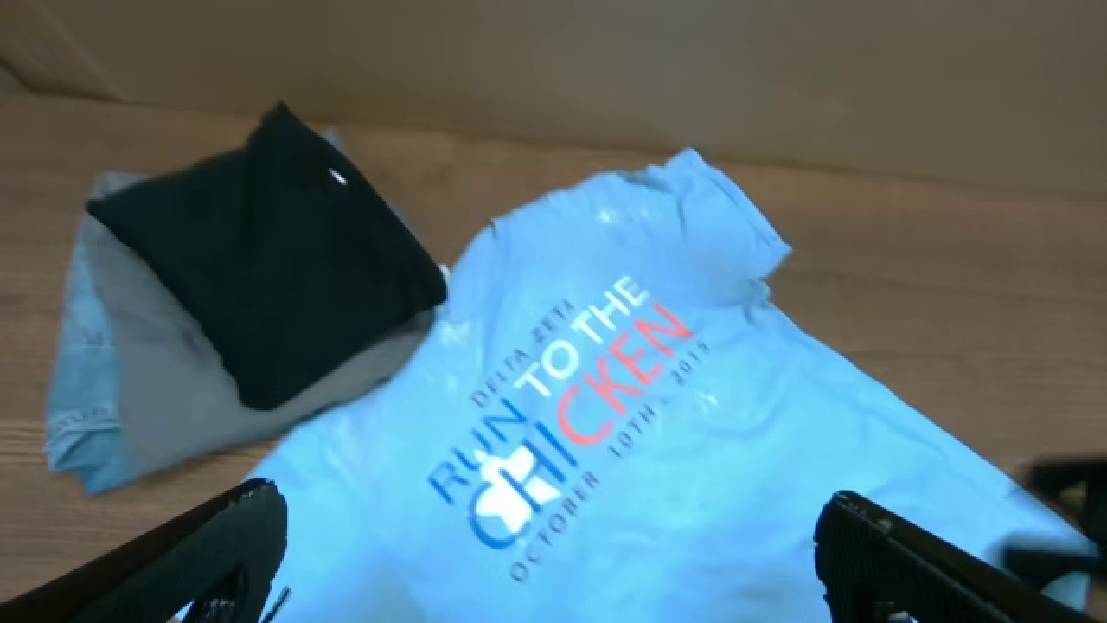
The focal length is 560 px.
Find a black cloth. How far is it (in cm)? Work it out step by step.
Position in the image: (270, 239)
Opposite edges: (202, 162), (354, 352)
Span in pixels = sqrt((354 - 202)**2 + (352 - 162)**2) = 243 px
Actual span ~ 20.1 cm
Depth = focal length * actual span / span in pixels = 560 * 20.1 / 243 = 46.3 cm
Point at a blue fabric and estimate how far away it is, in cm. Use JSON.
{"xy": [585, 473], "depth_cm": 53.6}
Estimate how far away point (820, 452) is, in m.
0.576
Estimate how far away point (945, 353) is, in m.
0.647
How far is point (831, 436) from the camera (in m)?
0.585
